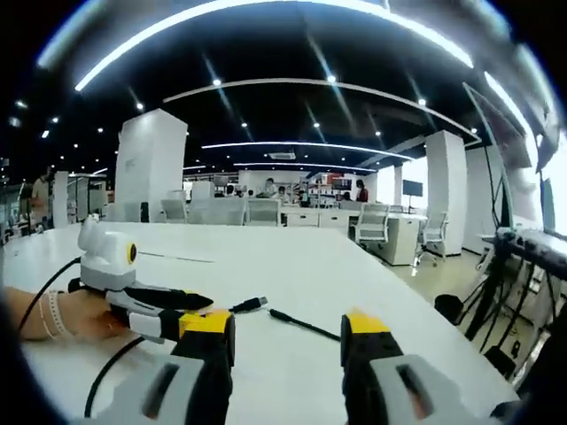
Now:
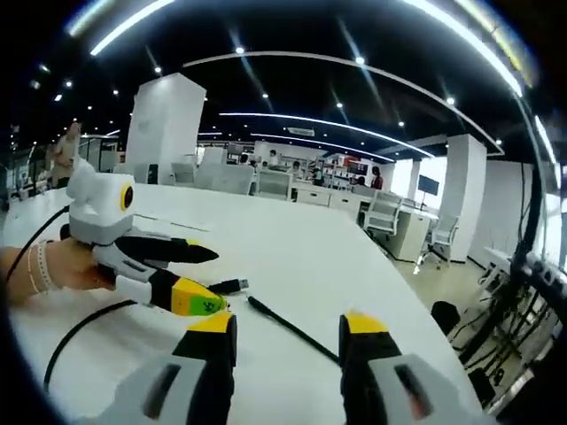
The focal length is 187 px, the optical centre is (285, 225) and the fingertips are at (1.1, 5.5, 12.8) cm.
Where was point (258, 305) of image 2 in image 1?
[279, 314]
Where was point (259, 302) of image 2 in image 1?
[279, 312]
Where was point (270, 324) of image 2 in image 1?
[291, 329]
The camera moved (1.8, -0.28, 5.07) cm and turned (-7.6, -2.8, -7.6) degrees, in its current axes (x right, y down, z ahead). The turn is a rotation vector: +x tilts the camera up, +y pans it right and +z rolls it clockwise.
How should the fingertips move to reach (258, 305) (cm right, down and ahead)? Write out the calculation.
In image 1: (279, 314)
Lens distortion: too large to triangulate
Estimated depth ≈ 20.4 cm
Right of the camera ≈ -3.2 cm
Down from the camera ≈ 9.3 cm
From the fingertips = (right, down, depth) − fingertips = (-3.2, 9.3, 20.4) − (1.1, 5.5, 12.8) = (-4.3, 3.8, 7.6) cm
Between the fingers? no
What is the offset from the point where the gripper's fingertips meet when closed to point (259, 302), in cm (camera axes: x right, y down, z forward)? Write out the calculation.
In image 1: (279, 312)
Lens distortion: too large to triangulate
Estimated depth ≈ 20.6 cm
Right of the camera ≈ -3.1 cm
Down from the camera ≈ 9.0 cm
From the fingertips = (right, down, depth) − fingertips = (-3.1, 9.0, 20.6) − (1.1, 5.5, 12.8) = (-4.2, 3.5, 7.8) cm
Between the fingers? no
